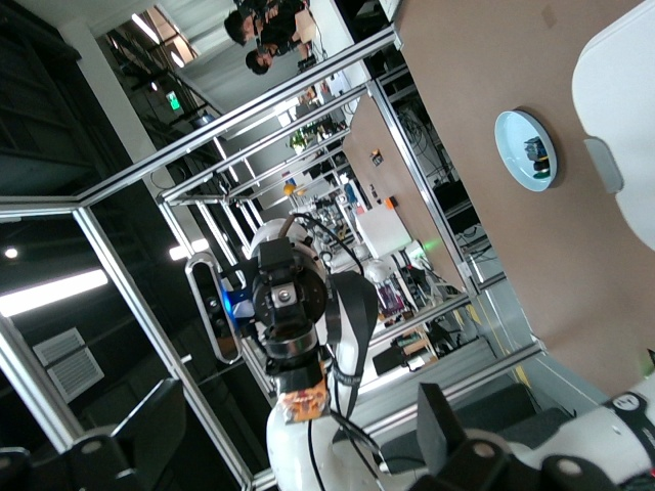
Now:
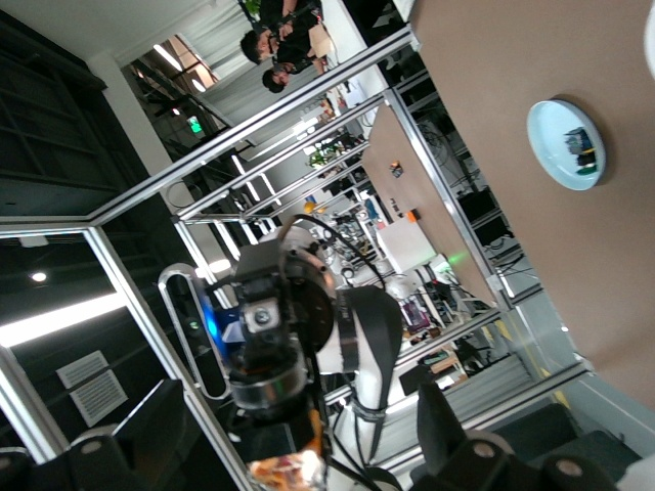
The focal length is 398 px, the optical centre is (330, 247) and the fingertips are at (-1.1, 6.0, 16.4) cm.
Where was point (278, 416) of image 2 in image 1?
[299, 363]
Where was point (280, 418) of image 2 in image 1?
[301, 365]
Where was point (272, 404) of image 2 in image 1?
[295, 355]
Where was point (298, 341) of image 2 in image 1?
[304, 314]
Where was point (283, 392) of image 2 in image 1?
[302, 348]
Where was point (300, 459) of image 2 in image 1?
[313, 393]
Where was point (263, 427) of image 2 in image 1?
[288, 371]
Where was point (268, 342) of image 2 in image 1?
[288, 314]
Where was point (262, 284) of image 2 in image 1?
[282, 273]
